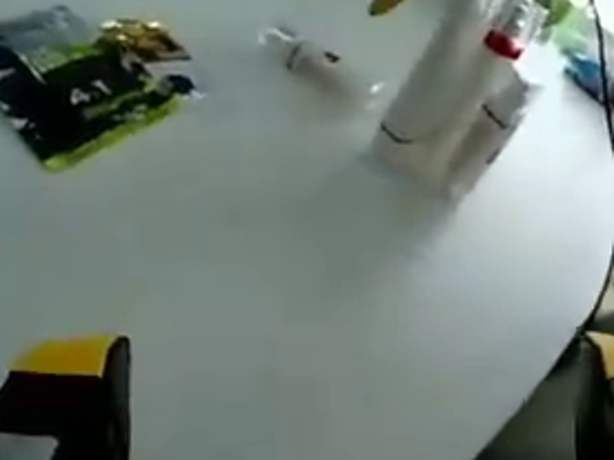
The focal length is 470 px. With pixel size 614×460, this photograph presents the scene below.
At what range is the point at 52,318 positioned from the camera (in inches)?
7.23

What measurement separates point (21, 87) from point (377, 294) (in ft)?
0.849

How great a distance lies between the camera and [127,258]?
0.729ft

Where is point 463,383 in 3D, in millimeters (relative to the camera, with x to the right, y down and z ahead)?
(86, 91, 249)

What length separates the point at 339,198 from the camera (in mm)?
319

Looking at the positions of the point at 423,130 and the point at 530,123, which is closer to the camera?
the point at 423,130

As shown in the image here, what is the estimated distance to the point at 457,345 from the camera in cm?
26.8

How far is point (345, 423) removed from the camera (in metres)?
0.209

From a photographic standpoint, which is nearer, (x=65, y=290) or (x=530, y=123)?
(x=65, y=290)

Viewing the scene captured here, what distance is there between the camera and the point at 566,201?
466mm

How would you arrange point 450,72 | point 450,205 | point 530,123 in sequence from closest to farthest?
1. point 450,72
2. point 450,205
3. point 530,123

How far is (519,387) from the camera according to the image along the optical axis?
259 mm

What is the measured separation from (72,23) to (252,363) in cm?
29.9

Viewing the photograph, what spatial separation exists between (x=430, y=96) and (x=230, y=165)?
14.7 cm

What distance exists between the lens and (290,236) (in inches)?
10.98

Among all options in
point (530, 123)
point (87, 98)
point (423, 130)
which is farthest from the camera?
point (530, 123)

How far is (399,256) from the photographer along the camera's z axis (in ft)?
0.996

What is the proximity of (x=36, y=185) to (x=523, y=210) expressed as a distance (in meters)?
0.399

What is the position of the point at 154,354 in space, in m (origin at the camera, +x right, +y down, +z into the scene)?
(-0.067, 0.057, 0.196)

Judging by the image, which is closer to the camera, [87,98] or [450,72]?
[87,98]

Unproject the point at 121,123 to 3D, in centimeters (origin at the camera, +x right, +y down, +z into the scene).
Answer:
(-12.0, -6.3, 27.9)

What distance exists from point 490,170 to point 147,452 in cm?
39.9

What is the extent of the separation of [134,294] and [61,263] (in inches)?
1.52
